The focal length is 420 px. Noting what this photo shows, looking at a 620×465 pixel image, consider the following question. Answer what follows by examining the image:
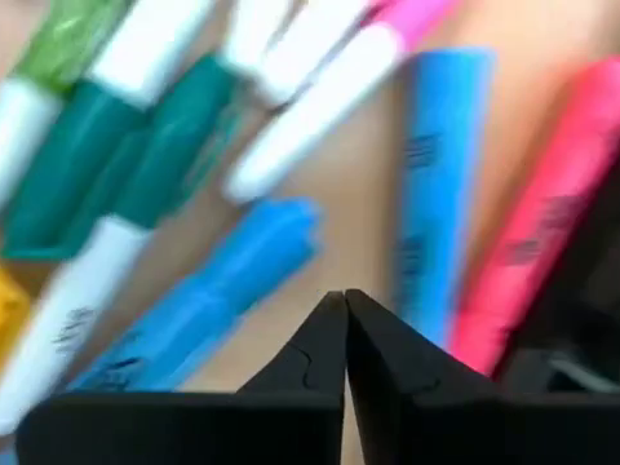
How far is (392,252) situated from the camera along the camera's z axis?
0.434 ft

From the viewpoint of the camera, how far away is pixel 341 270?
0.413 ft

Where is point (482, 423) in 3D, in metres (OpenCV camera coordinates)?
(0.017, 0.018, 0.040)

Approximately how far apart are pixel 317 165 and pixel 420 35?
4.2cm

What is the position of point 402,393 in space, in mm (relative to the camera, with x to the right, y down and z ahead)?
(14, 24, 62)

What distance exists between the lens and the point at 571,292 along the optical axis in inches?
5.78

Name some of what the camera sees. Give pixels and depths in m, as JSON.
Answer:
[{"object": "blue marker", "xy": [213, 291], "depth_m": 0.095}]

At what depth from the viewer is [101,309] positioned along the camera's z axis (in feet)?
0.288

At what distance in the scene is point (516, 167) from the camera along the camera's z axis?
0.147 meters

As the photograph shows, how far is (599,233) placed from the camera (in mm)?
151

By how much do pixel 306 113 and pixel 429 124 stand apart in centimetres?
3.8

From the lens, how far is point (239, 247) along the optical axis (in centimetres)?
9.7

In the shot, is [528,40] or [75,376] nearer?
[75,376]

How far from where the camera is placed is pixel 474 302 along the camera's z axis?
0.490 ft

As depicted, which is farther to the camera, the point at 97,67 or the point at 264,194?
the point at 264,194

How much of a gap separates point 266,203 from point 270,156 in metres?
0.011

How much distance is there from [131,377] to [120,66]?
6.5 centimetres

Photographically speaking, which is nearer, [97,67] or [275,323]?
[97,67]
